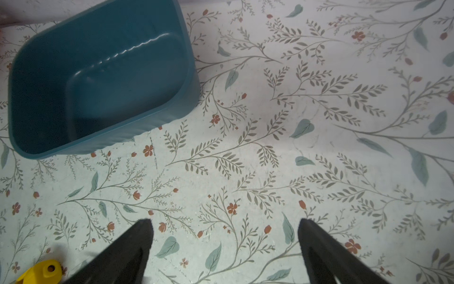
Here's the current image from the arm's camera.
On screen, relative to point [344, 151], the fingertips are lower.
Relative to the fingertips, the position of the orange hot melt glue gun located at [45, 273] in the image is lower.
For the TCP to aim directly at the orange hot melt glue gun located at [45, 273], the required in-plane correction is 23.6cm left and 15.1cm down.
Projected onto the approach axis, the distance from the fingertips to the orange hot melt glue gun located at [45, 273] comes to 4.8cm.
